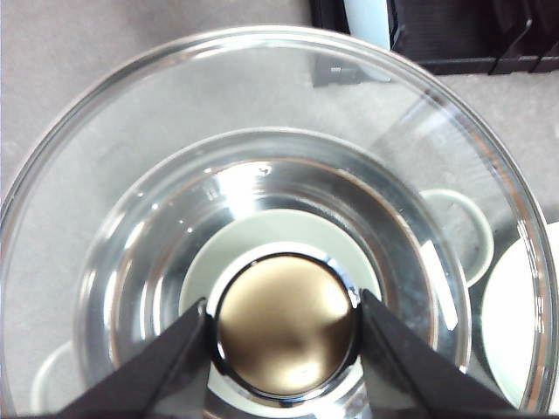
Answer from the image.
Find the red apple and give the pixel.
Red apple not found
How far is pixel (514, 216) from me, looking through this camera? [cm]
18.1 centimetres
what depth is pixel (158, 53) at
[cm]
16.9 centimetres
Give the pixel coordinates of a shiny knob.
(286, 327)
